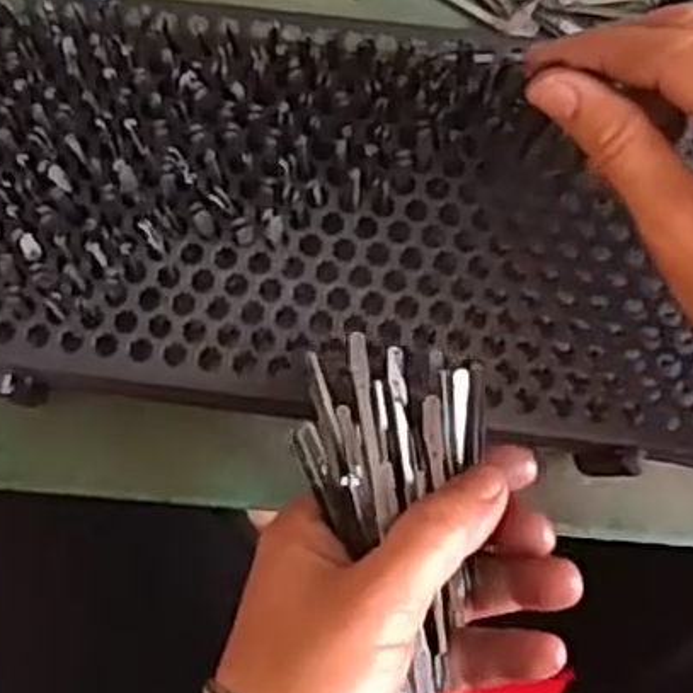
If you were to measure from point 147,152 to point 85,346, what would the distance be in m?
0.069

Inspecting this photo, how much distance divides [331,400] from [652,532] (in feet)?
0.507

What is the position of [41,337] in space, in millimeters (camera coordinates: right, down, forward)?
(-104, -4, 353)

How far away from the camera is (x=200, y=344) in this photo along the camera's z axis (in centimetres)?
35.3

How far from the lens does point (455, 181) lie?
36.9cm

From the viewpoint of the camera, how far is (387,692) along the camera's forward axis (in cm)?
30.0

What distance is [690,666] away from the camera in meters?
0.486

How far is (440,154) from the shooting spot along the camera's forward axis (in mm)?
369

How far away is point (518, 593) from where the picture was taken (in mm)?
329

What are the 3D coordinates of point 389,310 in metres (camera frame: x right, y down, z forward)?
(0.014, -0.013, 0.361)

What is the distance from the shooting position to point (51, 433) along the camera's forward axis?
41.2cm

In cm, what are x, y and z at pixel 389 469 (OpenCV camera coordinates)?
(1.2, 3.6, 33.3)

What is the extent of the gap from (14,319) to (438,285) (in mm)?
145

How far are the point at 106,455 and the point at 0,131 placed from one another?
13.9cm

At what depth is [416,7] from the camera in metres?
0.443

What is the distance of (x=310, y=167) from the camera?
366 millimetres
